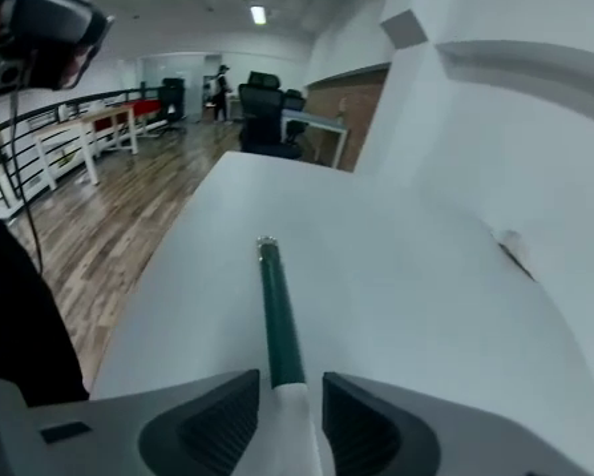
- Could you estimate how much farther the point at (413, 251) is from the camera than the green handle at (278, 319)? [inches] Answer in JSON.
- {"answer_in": 6.6}
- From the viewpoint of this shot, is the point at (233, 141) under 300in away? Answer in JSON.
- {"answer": true}
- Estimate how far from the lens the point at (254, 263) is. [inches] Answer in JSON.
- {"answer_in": 8.3}
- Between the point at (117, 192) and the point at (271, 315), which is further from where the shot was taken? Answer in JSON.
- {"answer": "point at (117, 192)"}
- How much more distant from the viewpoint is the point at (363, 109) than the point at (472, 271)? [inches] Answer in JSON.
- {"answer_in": 63.2}
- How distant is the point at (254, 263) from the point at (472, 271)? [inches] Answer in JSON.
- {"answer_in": 15.6}
